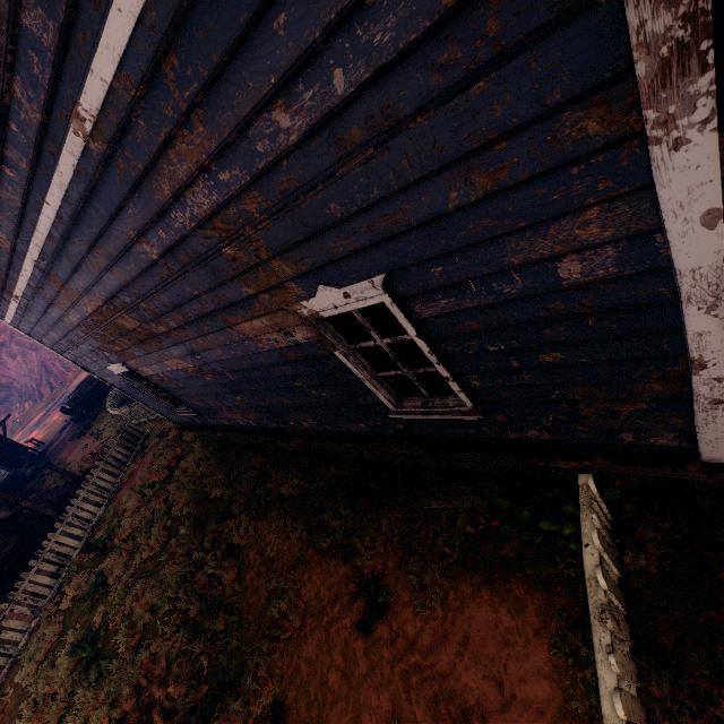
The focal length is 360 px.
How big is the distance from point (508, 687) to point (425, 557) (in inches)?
56.1

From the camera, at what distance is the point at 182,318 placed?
3.98m

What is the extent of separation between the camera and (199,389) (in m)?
6.00

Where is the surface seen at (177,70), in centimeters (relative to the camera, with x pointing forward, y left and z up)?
(174, 89, 140)

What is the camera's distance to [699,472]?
8.59 ft

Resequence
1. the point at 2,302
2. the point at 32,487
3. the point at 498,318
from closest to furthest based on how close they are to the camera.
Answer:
the point at 498,318 < the point at 2,302 < the point at 32,487

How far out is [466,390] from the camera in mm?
3076

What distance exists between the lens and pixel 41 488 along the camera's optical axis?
18.3 metres

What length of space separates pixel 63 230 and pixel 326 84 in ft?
10.4

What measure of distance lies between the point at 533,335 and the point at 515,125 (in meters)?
1.25

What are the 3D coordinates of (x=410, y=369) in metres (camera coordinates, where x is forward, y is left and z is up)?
(3.24, -0.43, -0.07)

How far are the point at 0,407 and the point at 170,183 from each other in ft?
209

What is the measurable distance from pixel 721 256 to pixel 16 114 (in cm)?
405

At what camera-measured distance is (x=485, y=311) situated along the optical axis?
2.27 m

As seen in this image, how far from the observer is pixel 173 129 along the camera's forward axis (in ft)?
6.58

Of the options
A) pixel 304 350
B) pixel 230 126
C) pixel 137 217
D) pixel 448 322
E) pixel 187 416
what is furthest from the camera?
pixel 187 416

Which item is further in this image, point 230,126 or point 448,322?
point 448,322

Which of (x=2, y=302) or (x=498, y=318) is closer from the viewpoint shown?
(x=498, y=318)

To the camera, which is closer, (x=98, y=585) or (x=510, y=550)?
(x=510, y=550)

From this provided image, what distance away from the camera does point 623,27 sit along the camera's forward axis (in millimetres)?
1103

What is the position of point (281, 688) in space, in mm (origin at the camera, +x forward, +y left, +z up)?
(4934, 1102, -4448)

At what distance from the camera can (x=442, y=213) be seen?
1.82 metres

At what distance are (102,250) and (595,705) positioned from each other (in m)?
5.81
